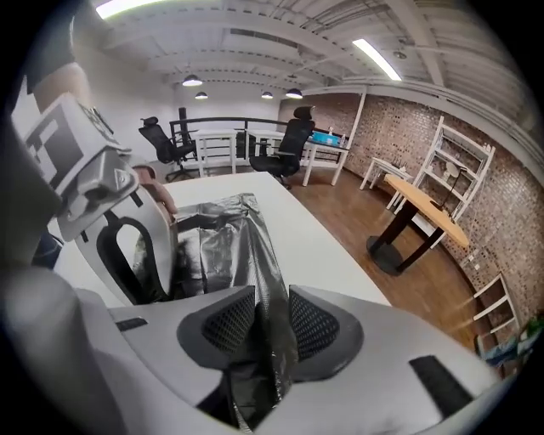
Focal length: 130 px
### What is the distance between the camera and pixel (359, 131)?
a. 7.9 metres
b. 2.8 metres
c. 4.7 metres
b

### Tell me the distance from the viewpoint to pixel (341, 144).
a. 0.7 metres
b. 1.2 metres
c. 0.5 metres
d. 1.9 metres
d

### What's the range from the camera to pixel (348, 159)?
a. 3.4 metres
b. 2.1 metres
a

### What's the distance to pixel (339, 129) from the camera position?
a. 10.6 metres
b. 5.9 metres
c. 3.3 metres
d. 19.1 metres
c

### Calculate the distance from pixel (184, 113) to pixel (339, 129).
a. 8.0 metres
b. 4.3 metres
b

